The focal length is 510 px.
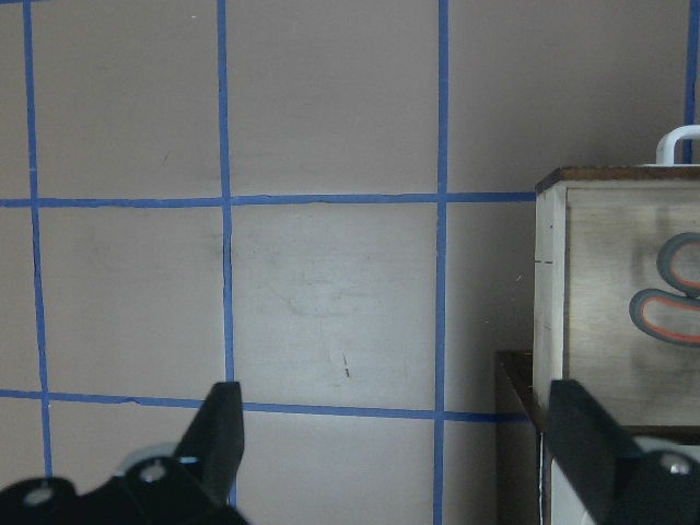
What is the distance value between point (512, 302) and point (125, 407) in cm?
46.6

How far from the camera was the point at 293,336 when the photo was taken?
57.5 cm

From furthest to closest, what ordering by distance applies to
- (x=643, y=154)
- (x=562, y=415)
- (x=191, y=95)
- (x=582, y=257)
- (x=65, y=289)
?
(x=65, y=289), (x=191, y=95), (x=643, y=154), (x=582, y=257), (x=562, y=415)

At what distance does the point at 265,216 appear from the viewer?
568 millimetres

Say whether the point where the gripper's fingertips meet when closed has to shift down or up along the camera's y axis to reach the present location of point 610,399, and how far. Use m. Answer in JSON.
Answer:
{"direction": "down", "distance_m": 0.072}

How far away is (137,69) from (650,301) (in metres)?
0.57

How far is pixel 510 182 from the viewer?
1.737ft

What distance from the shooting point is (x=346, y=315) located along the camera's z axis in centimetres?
56.4

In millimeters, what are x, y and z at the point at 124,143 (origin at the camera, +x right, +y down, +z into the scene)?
(-269, -134, 584)

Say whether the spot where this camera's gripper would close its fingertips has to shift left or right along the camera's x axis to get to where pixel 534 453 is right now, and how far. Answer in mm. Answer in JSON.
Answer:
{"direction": "right", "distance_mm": 113}

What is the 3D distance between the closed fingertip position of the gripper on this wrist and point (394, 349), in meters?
0.41

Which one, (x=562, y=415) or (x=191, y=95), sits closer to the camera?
(x=562, y=415)

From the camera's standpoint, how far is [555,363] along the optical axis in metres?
0.38

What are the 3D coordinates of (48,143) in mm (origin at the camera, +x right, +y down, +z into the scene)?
(-364, -138, 597)

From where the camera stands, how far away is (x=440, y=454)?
0.56 meters

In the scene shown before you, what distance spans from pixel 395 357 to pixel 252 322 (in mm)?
166

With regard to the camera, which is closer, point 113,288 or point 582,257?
point 582,257

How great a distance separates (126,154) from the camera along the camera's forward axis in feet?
1.92

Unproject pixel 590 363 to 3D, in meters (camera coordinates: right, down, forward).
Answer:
(0.184, 0.082, 0.408)

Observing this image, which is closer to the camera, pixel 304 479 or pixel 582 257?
pixel 582 257

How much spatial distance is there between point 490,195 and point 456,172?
0.04 metres

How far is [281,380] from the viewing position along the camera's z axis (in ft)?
1.91

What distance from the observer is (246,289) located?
0.58 meters

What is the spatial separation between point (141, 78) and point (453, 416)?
51.2cm

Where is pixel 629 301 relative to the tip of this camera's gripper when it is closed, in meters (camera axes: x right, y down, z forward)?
(0.203, -0.007, 0.245)

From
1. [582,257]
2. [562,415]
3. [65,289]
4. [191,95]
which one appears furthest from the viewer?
[65,289]

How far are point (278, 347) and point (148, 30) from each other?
1.260ft
